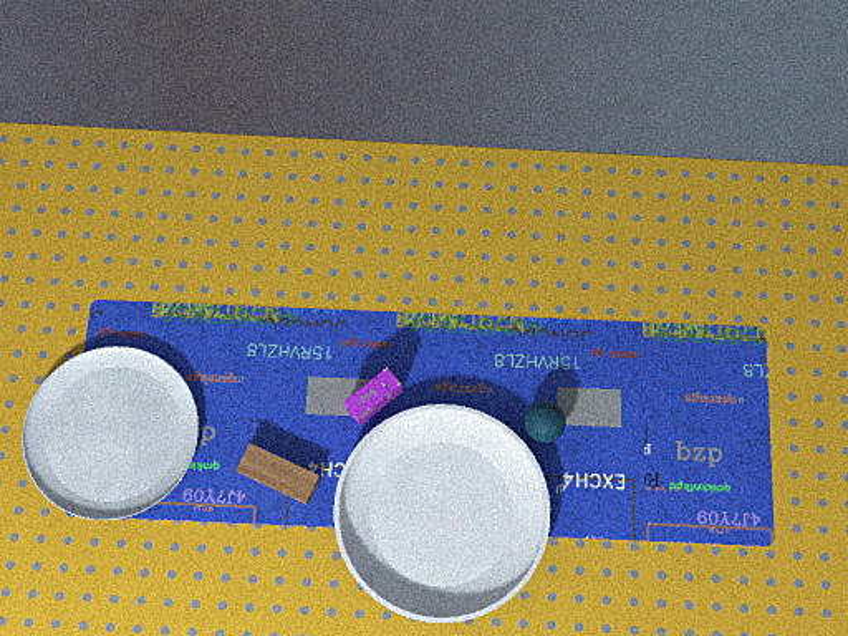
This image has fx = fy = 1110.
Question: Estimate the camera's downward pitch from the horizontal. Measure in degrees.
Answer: 74 degrees.

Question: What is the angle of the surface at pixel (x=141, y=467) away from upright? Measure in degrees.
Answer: 90 degrees.

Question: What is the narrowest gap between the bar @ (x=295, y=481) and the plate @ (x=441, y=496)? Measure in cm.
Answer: 2.0 cm.

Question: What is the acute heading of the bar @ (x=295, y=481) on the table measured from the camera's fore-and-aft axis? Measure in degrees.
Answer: 65 degrees.

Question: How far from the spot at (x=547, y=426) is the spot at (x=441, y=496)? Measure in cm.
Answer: 12.3 cm.

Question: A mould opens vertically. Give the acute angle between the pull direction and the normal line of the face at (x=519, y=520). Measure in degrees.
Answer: 17 degrees.

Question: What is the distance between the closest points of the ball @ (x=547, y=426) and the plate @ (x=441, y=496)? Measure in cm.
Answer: 1.0 cm.

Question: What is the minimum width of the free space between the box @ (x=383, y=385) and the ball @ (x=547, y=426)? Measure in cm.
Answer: 12.3 cm.

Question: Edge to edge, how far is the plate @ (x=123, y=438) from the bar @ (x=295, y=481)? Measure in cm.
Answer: 4.6 cm.

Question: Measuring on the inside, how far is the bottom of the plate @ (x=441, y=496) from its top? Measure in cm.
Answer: 2.2 cm.

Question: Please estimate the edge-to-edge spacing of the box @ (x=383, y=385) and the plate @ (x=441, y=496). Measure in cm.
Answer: 1.5 cm.

